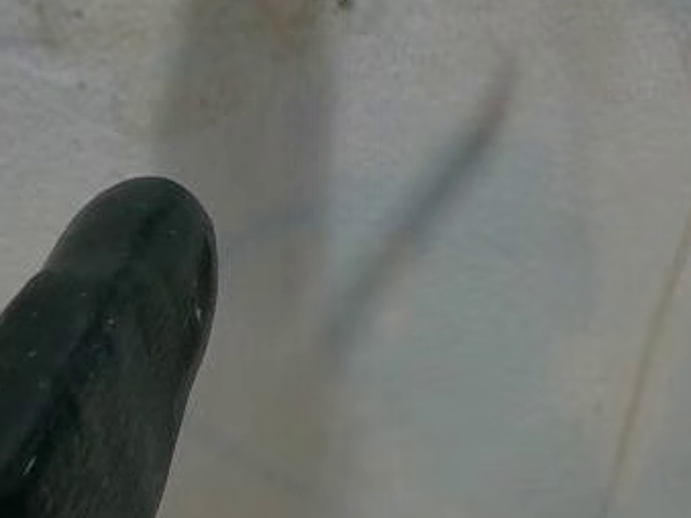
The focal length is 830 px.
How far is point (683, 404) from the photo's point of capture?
460 mm

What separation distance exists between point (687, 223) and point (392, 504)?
0.192 metres

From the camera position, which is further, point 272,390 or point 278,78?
point 272,390

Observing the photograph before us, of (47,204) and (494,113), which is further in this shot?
(494,113)

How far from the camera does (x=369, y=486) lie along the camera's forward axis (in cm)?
38.6

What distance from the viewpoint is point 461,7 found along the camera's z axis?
261 millimetres

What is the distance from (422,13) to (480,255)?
0.360ft

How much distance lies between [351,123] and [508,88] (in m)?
0.060

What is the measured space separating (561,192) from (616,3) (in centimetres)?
7.9

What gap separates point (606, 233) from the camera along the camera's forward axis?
1.159ft

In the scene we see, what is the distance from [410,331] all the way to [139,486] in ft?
0.864

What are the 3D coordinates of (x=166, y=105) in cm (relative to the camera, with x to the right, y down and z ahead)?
(-5.2, -4.5, 24.4)

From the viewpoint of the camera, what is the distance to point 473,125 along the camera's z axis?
0.291m

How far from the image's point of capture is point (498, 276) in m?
0.341

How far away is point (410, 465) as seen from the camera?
39.0 centimetres

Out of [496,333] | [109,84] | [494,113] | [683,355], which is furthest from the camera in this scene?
[683,355]

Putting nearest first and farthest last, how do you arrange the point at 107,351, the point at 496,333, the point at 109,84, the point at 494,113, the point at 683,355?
the point at 107,351 < the point at 109,84 < the point at 494,113 < the point at 496,333 < the point at 683,355

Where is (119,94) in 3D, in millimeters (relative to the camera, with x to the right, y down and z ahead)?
(-63, -47, 237)

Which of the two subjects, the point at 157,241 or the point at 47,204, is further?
the point at 47,204

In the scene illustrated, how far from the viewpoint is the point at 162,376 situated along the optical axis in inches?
3.28

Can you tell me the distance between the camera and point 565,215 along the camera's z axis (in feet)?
1.104

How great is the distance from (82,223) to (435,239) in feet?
0.759

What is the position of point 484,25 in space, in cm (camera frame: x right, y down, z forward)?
(4.6, -7.8, 26.8)
